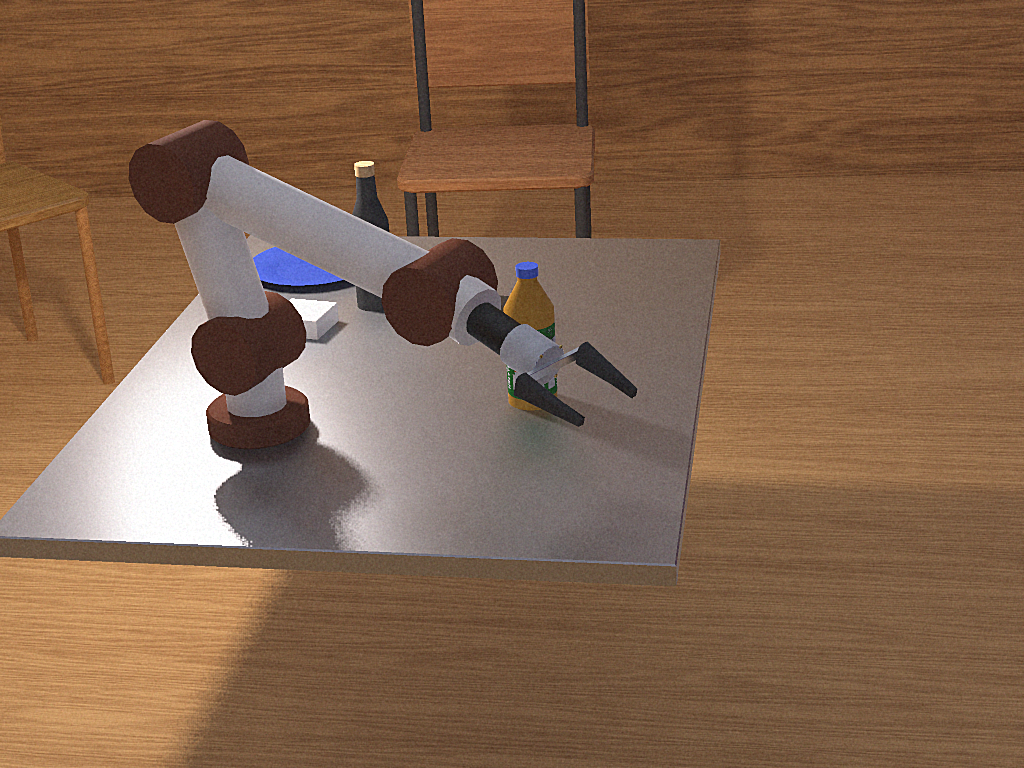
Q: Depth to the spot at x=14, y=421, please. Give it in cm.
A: 373 cm.
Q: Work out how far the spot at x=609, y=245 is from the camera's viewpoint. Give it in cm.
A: 283 cm.
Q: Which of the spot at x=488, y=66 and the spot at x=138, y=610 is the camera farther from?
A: The spot at x=488, y=66.
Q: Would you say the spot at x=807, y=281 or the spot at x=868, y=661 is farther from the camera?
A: The spot at x=807, y=281.
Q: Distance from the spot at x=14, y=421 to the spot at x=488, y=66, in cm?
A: 137 cm.
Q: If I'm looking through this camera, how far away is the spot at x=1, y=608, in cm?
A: 301 cm.
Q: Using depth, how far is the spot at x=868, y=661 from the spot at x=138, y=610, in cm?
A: 128 cm.
